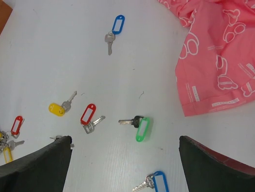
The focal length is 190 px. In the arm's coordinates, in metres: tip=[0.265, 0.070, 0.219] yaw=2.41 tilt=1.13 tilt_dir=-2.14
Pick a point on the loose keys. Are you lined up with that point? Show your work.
Loose keys: at (142, 129)
Where the gripper would land if lowered straight down: (165, 150)
Offset right in the image ≈ -0.040 m
Offset up in the image ≈ 0.040 m
Image right, in the arm's axes = (cos(yaw), sin(yaw)) = (cos(2.41), sin(2.41)) = (-0.744, 0.668)
Image up, in the arm's axes = (-sin(yaw), cos(yaw)) = (-0.668, -0.744)
Move = offset right × image right + offset up × image up = -0.040 × (-0.744, 0.668) + 0.040 × (-0.668, -0.744) = (0.003, -0.056) m
Goal = tip + move = (0.265, 0.070) + (0.003, -0.056) = (0.268, 0.014) m
Length of the move = √(0.003² + (-0.056)²) = 0.056 m
Lined up (within 0.02 m)? 0.056 ≥ 0.02, so no
